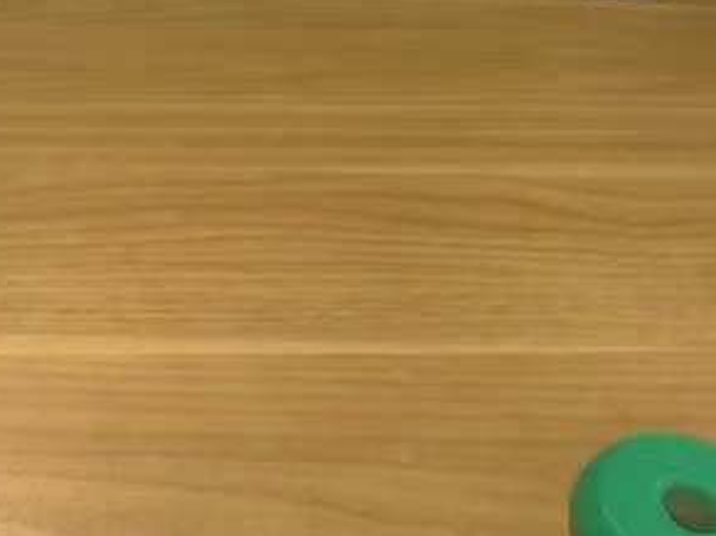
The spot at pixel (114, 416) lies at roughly 28cm from the camera.
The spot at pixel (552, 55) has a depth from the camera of 51cm.
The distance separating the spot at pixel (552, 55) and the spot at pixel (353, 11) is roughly 11cm.
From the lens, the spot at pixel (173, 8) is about 50cm away.
